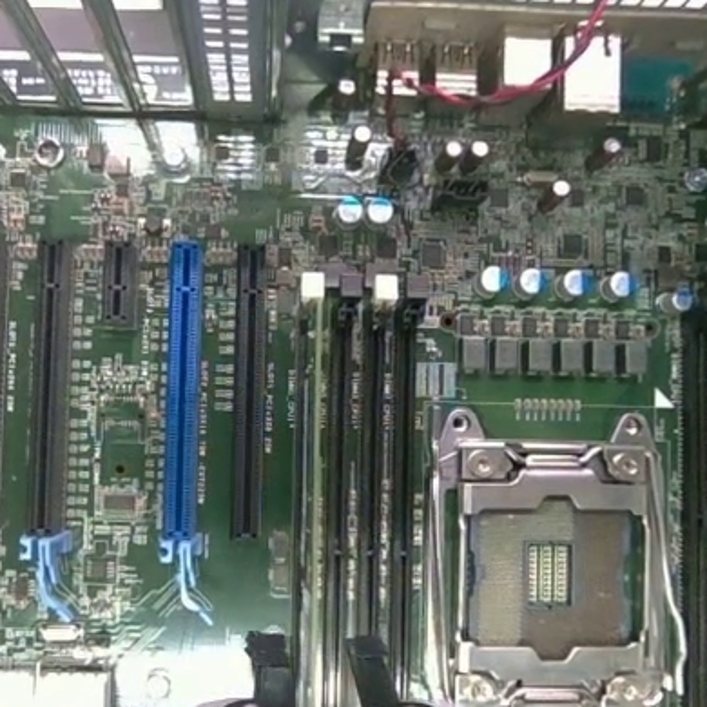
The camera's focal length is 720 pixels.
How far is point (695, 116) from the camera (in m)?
0.233
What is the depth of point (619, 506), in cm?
22.3
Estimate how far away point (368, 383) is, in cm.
22.7
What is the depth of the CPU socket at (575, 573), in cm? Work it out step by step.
Actual size ≈ 8.0 cm
Edges: (424, 569), (669, 577)
Size in pixels = sqrt((669 - 424)^2 + (577 - 569)^2) = 245 px
Distance = focal length * actual size / size in pixels = 720 * 8.0 / 245 = 23.5 cm
